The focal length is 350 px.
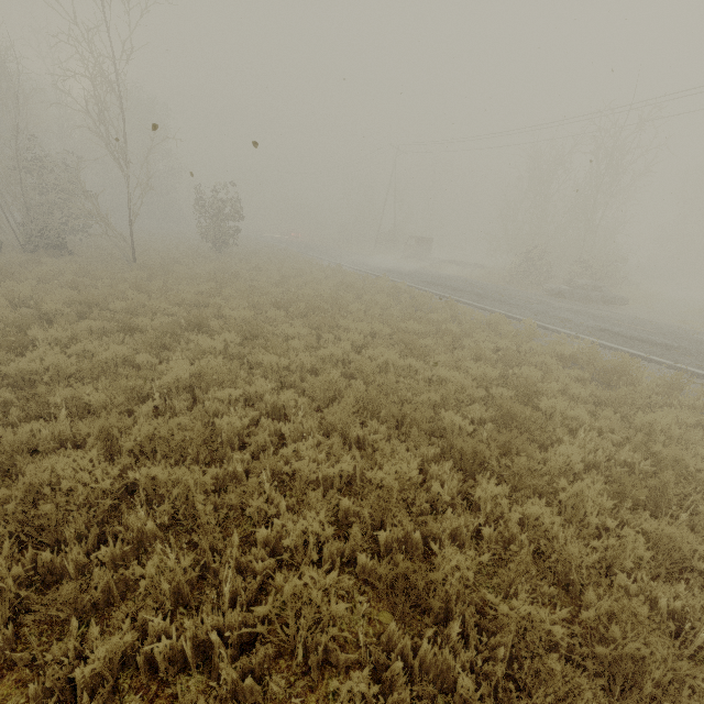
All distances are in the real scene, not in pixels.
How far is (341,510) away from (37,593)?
2824 millimetres

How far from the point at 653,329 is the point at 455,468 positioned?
13.6 metres

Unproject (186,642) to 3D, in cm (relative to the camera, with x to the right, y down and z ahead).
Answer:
(-125, 219, 265)

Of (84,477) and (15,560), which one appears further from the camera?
(84,477)

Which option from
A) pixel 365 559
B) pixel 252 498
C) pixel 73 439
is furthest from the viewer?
pixel 73 439

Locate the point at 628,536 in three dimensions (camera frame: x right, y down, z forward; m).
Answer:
(2.86, 1.91, 3.64)

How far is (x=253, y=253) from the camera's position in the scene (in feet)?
82.8

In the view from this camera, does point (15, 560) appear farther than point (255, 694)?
Yes

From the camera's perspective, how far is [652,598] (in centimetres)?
333

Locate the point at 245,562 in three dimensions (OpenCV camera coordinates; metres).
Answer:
(-0.99, 1.97, 3.29)

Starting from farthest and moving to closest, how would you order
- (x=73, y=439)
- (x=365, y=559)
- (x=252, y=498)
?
1. (x=73, y=439)
2. (x=252, y=498)
3. (x=365, y=559)

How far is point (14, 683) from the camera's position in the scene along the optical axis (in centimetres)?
251

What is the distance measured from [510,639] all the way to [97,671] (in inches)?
117

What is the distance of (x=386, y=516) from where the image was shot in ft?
13.1

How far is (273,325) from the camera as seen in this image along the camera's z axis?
10.3 metres

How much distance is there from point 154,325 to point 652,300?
31114mm

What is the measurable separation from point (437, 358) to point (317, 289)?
853 centimetres

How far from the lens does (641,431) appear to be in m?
6.16

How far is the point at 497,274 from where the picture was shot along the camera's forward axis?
25.7 metres

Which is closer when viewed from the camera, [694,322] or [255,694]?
[255,694]
